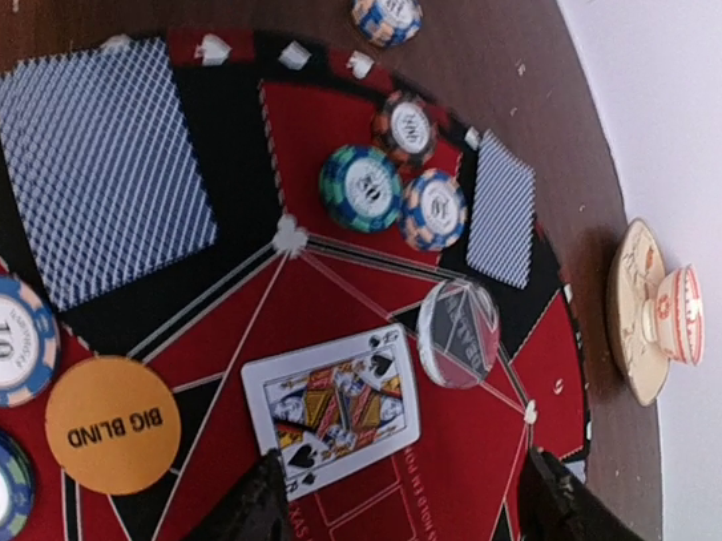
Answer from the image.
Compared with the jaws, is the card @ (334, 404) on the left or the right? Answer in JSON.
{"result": "left"}
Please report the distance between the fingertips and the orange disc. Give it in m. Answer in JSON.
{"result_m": 0.101}
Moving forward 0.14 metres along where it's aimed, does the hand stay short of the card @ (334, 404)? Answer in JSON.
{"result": false}
